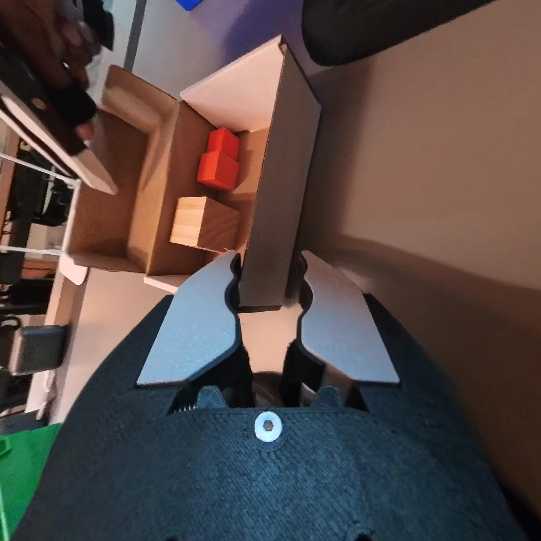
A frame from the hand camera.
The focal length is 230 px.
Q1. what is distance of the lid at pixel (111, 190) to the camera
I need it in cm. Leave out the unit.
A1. 20.6

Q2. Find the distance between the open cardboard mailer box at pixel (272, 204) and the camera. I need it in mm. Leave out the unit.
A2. 138

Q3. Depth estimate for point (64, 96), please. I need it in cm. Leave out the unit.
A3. 16.4

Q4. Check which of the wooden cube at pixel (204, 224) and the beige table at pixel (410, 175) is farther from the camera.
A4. wooden cube

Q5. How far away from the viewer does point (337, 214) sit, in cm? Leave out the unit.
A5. 15.5

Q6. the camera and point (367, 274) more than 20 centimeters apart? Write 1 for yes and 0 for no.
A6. 0

